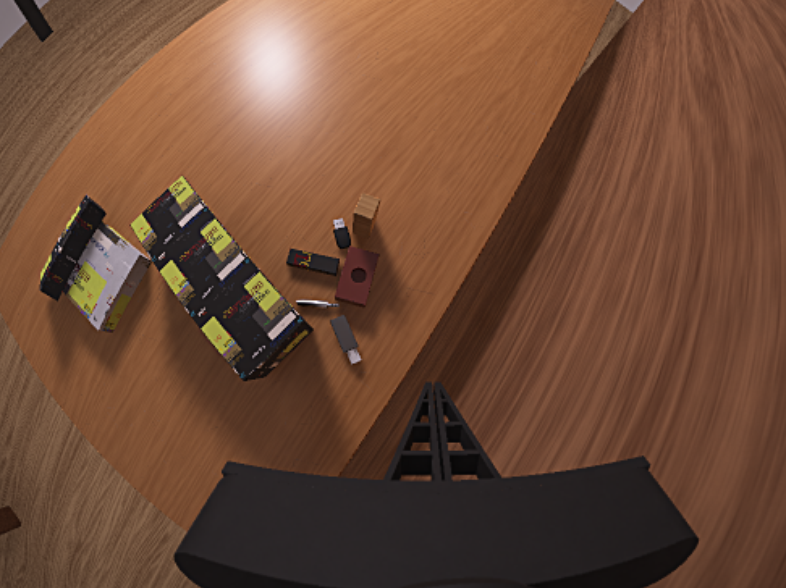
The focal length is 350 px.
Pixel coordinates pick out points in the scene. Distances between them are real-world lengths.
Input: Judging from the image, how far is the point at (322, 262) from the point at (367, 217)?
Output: 7.9 centimetres
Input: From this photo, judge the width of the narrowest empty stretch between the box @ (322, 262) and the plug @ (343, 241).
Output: 1.4 centimetres
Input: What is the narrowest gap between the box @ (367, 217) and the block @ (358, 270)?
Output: 2.1 centimetres
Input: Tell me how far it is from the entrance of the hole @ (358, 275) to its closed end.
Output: 0.9 centimetres
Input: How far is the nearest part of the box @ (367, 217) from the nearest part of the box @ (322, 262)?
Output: 3.9 centimetres
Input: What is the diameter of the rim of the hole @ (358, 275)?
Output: 1.8 centimetres
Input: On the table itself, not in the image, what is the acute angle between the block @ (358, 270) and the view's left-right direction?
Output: 76°
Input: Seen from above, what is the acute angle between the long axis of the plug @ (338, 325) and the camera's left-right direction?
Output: 66°
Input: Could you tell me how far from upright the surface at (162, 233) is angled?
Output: 90°
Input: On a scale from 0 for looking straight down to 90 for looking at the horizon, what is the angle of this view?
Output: 13°
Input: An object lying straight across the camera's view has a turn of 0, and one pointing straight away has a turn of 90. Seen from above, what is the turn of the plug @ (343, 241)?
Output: 73°
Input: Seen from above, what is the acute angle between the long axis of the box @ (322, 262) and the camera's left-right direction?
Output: 11°
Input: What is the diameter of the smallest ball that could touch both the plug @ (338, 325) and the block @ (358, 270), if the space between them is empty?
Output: 1.5 centimetres
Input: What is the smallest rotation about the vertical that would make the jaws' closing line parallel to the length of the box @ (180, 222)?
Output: 43°
